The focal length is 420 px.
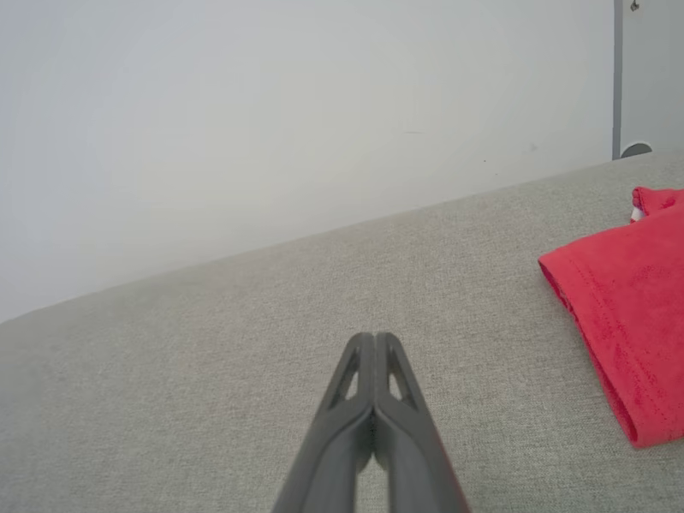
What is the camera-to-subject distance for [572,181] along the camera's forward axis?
1.225ft

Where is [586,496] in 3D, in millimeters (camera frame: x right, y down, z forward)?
(100, 98, 160)

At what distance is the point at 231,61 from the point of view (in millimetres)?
556

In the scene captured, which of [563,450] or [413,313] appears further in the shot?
[413,313]

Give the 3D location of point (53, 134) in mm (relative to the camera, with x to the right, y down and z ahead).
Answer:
(-430, -183, 648)

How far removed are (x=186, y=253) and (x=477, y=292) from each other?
1.938 feet

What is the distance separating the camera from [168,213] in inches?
27.72

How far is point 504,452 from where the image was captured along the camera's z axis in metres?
0.186

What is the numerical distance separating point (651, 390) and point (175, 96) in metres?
0.622

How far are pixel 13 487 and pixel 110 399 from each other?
0.080 m

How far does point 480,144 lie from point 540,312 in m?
0.384

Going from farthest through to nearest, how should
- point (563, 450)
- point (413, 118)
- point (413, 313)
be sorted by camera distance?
point (413, 118), point (413, 313), point (563, 450)

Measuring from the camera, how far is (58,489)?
272mm

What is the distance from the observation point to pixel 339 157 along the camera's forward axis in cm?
61.0

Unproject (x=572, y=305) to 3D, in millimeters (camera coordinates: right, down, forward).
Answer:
(124, 26, 216)

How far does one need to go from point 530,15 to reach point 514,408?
0.473 meters

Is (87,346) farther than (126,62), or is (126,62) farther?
(126,62)

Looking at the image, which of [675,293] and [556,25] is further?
[556,25]

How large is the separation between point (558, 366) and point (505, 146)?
0.428 m

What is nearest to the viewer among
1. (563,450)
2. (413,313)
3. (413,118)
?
(563,450)

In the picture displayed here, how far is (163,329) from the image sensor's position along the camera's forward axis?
1.262 feet

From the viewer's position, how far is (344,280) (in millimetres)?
343

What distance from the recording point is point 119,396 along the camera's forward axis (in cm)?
32.4
